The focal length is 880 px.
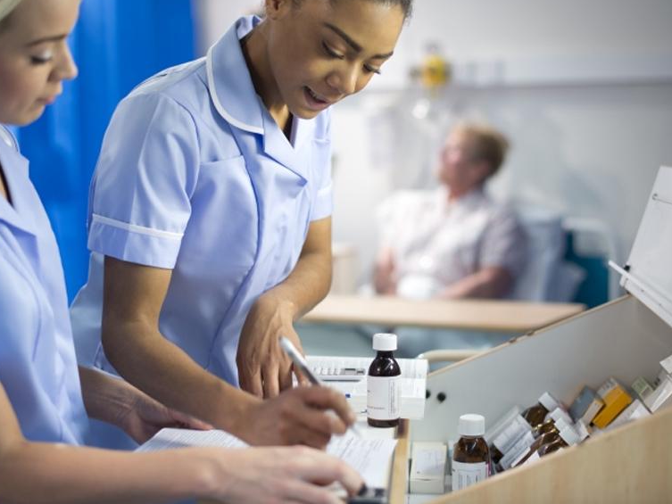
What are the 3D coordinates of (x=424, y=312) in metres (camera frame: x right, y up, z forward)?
(0.39, -0.27, 3.87)

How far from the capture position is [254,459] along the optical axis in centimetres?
104

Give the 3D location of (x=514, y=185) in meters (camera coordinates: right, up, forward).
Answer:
(1.04, 0.39, 5.14)

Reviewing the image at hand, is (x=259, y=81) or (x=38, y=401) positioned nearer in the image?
(x=38, y=401)

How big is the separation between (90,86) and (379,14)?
3355 mm

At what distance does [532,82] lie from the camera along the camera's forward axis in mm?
5048

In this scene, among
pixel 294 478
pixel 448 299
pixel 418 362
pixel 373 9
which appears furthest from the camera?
pixel 448 299

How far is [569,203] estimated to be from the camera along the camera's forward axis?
16.7 feet

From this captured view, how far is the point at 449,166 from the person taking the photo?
4863mm

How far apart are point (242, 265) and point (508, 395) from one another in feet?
2.04

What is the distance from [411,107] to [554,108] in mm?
829

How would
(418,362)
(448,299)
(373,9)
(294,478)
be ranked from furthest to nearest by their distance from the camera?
(448,299) → (418,362) → (373,9) → (294,478)

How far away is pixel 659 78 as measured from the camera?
16.2ft

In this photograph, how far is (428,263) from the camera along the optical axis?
4.80m

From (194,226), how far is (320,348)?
286 centimetres

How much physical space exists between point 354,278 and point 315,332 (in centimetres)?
127

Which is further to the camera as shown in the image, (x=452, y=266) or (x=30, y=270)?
(x=452, y=266)

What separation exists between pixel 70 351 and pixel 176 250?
23cm

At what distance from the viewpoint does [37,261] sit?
119 centimetres

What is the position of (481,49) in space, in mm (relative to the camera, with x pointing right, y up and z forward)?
(854, 1189, 5144)

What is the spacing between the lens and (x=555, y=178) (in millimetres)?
5100

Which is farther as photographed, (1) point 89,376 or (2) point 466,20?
(2) point 466,20

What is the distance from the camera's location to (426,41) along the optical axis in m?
5.22
